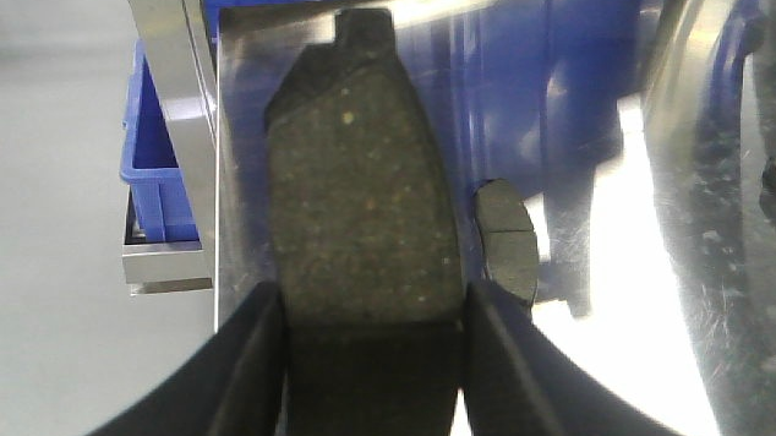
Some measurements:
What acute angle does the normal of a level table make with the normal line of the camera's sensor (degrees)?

40

